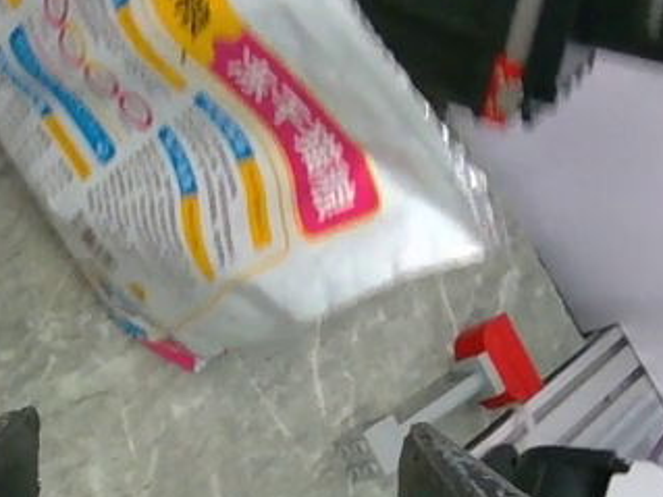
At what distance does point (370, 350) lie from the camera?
63.4 centimetres

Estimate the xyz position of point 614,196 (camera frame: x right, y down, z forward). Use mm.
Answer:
(227, -40, 755)

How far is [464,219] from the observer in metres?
0.328

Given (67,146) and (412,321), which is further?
(412,321)

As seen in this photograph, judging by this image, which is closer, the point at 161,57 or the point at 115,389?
the point at 161,57

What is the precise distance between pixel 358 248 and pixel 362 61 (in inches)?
2.90

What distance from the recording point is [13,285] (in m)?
0.496

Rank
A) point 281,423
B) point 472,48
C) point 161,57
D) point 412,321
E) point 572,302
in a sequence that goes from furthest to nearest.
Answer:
point 572,302, point 412,321, point 281,423, point 161,57, point 472,48

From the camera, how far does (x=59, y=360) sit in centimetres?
49.6

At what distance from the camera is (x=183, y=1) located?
34.0 centimetres

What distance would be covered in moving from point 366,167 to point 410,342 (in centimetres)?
33.7

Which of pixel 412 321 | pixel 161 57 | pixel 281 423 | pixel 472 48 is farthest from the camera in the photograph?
pixel 412 321

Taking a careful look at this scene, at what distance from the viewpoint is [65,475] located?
47.5cm

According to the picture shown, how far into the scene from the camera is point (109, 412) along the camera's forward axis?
503 millimetres

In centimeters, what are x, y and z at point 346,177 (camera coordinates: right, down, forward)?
(0.5, -2.6, 34.3)

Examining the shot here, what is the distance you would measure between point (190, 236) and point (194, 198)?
0.059 ft

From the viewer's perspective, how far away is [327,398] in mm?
597

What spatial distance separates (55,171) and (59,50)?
69mm

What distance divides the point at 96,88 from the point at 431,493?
0.317 metres

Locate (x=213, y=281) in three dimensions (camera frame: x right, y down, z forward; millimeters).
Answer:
(-54, 15, 401)

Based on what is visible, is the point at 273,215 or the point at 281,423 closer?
the point at 273,215

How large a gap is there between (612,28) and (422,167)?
83mm

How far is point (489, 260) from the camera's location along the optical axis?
0.739 meters
